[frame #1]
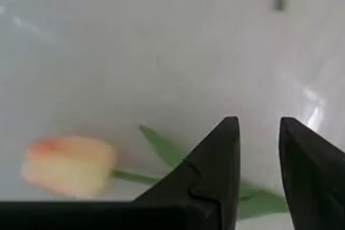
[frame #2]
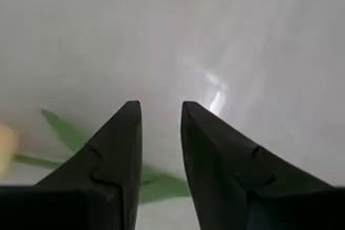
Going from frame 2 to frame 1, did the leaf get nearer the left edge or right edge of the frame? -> right edge
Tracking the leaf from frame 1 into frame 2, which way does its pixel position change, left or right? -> left
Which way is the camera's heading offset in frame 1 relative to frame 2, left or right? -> left
